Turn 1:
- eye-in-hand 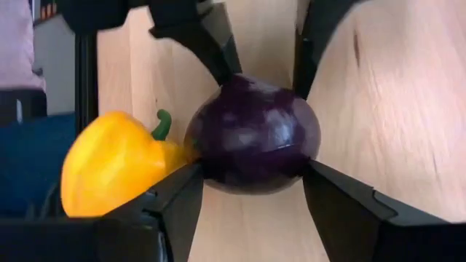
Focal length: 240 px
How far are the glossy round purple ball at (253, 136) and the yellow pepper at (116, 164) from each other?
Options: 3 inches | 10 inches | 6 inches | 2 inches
3 inches
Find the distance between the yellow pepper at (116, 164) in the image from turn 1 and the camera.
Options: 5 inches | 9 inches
5 inches
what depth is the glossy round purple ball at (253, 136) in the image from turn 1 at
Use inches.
3 inches
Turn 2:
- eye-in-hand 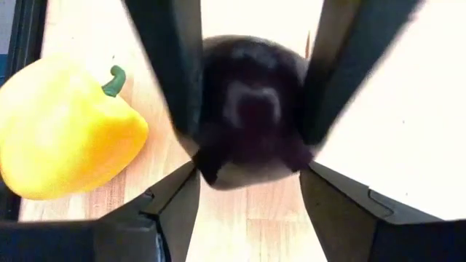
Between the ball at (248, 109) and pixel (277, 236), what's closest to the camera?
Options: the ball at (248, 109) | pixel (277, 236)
the ball at (248, 109)
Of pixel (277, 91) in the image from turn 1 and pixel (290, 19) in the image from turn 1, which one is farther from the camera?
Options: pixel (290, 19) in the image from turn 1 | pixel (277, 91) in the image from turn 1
pixel (290, 19) in the image from turn 1
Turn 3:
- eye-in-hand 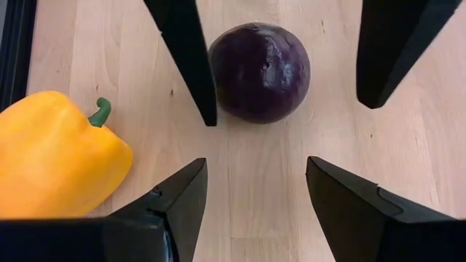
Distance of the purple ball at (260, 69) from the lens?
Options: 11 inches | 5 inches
5 inches
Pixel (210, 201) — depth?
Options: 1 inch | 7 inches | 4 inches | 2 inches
7 inches
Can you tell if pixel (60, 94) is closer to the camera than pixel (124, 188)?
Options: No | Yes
Yes
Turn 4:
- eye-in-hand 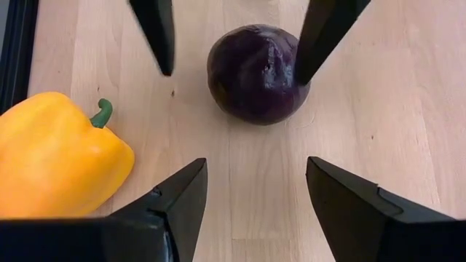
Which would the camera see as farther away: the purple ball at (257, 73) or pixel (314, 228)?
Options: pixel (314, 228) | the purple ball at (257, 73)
pixel (314, 228)
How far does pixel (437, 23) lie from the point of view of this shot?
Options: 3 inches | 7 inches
7 inches
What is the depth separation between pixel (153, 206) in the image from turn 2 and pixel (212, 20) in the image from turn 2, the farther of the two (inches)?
5 inches
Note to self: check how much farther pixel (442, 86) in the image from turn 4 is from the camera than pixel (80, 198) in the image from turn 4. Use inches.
1 inch
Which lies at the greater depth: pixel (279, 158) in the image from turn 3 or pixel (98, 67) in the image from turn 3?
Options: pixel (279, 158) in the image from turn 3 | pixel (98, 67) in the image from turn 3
pixel (98, 67) in the image from turn 3
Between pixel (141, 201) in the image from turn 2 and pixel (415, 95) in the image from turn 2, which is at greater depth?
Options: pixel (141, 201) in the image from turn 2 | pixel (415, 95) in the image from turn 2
pixel (415, 95) in the image from turn 2
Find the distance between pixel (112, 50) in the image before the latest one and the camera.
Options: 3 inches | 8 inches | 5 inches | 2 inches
8 inches
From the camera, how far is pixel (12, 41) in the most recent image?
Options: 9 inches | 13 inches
9 inches
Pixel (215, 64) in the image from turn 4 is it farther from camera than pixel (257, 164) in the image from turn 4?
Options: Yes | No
No
